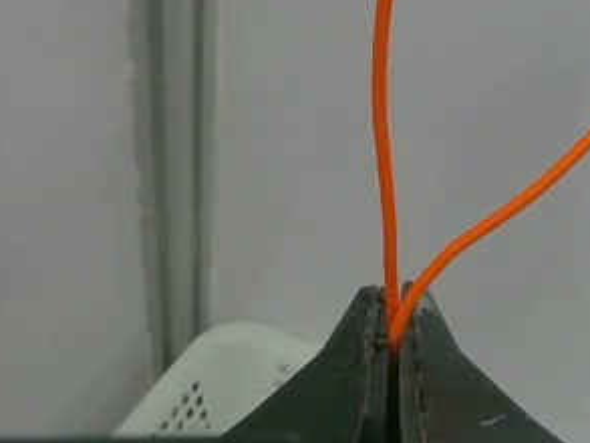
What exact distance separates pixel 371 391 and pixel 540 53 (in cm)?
25.8

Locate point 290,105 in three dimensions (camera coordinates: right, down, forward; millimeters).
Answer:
(-1, -60, 407)

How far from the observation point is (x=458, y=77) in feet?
1.13

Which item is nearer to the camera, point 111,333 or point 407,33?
point 407,33

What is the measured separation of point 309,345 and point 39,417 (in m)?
0.17

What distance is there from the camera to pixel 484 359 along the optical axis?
0.45 meters

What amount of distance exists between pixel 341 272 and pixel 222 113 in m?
0.12

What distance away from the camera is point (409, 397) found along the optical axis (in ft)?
0.30

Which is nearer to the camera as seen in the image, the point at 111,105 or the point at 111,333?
the point at 111,105

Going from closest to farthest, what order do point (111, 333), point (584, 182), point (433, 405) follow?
1. point (433, 405)
2. point (584, 182)
3. point (111, 333)

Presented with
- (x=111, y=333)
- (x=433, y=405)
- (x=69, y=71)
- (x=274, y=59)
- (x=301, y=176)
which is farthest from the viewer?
(x=111, y=333)

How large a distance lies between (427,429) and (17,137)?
12.13 inches

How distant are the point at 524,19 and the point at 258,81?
0.486ft

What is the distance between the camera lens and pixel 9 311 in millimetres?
405

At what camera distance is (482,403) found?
88 mm

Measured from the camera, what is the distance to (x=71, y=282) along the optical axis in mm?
443

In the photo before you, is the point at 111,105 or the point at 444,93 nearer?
the point at 444,93

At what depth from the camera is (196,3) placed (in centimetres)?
38.3

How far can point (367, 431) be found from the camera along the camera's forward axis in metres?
0.08

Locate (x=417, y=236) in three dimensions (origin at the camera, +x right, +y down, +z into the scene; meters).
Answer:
(0.066, 0.008, 0.415)

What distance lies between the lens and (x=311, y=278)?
0.48 m

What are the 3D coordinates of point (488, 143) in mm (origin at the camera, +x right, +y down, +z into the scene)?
(90, -36, 357)

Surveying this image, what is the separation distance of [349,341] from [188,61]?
0.31 metres
